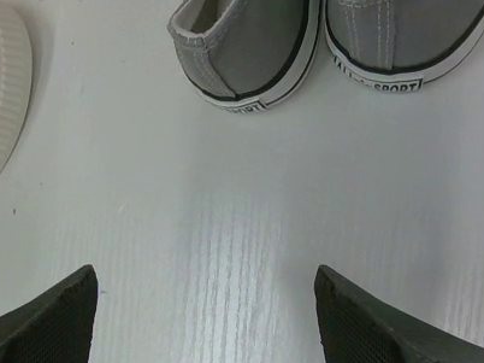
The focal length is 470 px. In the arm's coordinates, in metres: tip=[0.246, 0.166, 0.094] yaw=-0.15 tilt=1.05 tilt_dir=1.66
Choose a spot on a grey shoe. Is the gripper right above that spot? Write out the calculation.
Grey shoe: at (245, 24)
Where the gripper would land: (273, 277)
Gap right in the image ≈ 0.009 m, after correcting for the viewing angle (in raw pixels, the point is left of the landing spot)
Gap up in the image ≈ 0.093 m
Image right, in the arm's axes = (cos(yaw), sin(yaw)) = (cos(-0.15), sin(-0.15)) = (0.989, -0.149)
Image up, in the arm's axes = (-sin(yaw), cos(yaw)) = (0.149, 0.989)
Move = gap right × image right + gap up × image up = 0.009 × (0.989, -0.149) + 0.093 × (0.149, 0.989) = (0.023, 0.091) m
Goal = tip + move = (0.246, 0.166) + (0.023, 0.091) = (0.269, 0.257) m
Length of the move = √(0.023² + 0.091²) = 0.094 m
Lined up (within 0.02 m)? 0.094 ≥ 0.02, so no
